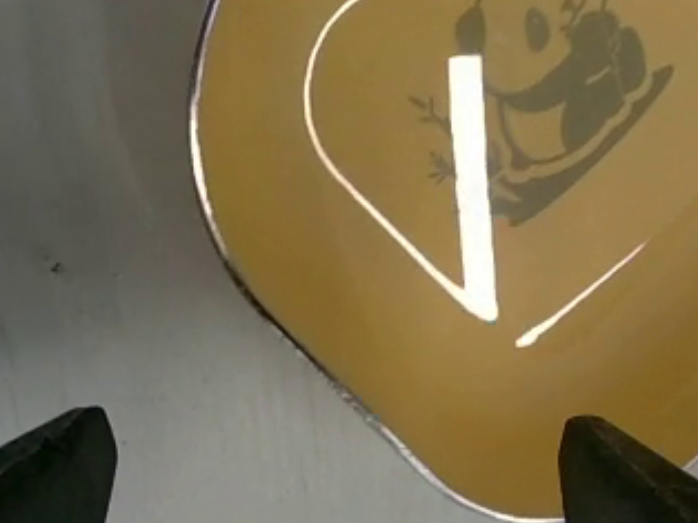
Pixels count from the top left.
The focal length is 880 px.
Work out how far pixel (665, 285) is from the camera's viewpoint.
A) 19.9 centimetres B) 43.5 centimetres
A) 19.9 centimetres
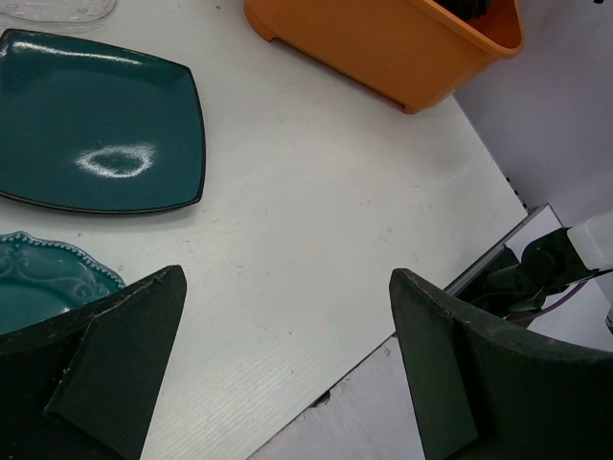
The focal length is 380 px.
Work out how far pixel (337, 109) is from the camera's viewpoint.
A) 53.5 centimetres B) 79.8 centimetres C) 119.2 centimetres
A) 53.5 centimetres
